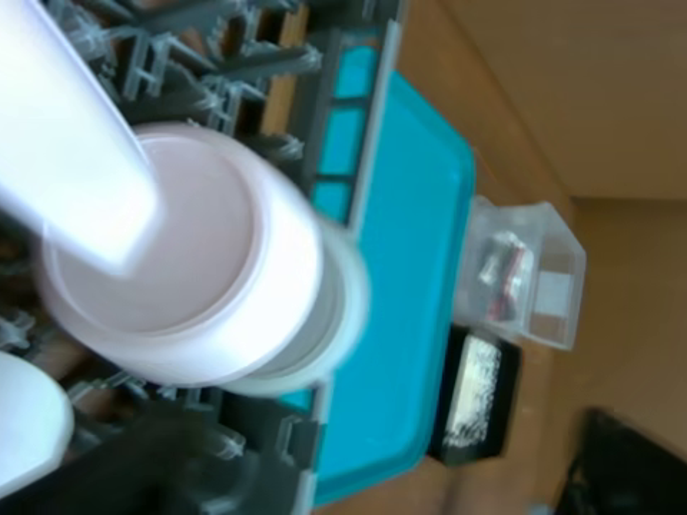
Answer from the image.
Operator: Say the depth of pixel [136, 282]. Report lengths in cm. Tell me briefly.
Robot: Around 18.1 centimetres.
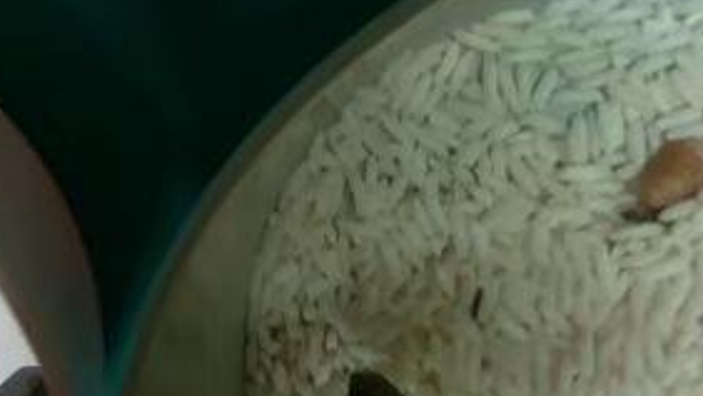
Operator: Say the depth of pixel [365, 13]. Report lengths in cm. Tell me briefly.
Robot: Around 11.0 centimetres.
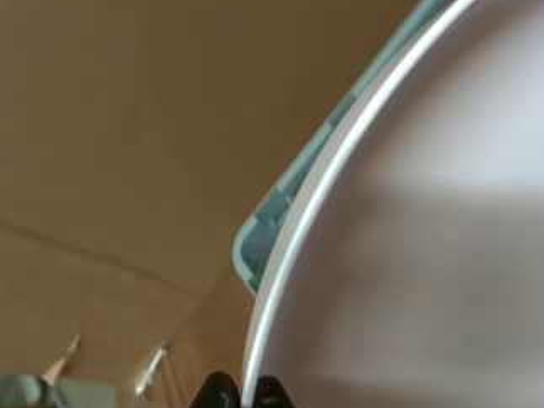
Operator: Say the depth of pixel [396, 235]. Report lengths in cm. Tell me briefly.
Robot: Around 12.8 centimetres.
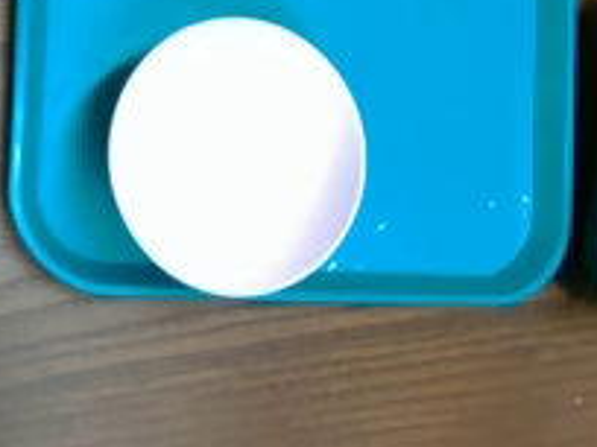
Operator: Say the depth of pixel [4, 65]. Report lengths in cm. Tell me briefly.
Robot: Around 41.2 centimetres.
